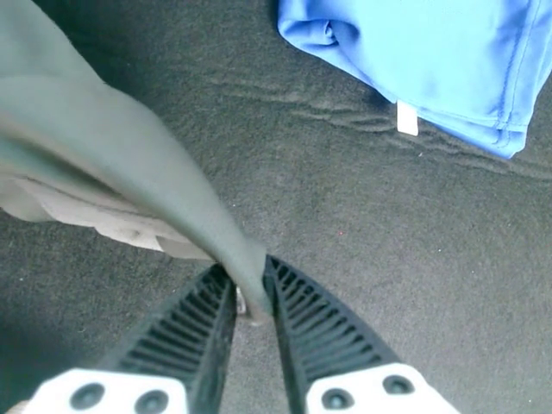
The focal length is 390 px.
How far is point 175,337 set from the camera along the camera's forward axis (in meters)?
0.100

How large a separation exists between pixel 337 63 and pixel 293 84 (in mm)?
31

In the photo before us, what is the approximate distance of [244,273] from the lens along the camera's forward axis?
0.431 feet

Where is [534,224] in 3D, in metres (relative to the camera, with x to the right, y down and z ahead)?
(0.193, 0.016, 0.290)

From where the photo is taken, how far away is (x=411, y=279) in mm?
276

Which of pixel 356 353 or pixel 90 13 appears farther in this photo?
pixel 90 13

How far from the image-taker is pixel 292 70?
242mm

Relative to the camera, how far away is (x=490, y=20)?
0.258m

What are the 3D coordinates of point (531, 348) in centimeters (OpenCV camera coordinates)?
(20.2, 11.3, 30.4)

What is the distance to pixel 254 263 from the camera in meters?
0.137

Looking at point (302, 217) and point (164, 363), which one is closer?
point (164, 363)

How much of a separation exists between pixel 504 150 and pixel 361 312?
15.0cm

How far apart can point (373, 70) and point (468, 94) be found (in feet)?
0.232

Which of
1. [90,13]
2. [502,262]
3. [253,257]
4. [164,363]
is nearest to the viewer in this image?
[164,363]

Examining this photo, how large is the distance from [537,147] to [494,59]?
0.238ft

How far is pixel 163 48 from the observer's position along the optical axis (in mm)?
226

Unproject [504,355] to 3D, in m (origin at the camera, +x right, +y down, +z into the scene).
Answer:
(0.177, 0.117, 0.299)

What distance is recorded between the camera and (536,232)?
29.1 cm

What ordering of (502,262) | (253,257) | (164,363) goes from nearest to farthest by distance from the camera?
(164,363), (253,257), (502,262)

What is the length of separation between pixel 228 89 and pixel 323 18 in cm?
7.1

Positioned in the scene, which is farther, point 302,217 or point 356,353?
point 302,217

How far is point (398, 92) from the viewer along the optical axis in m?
0.249

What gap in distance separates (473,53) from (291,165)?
5.54 inches
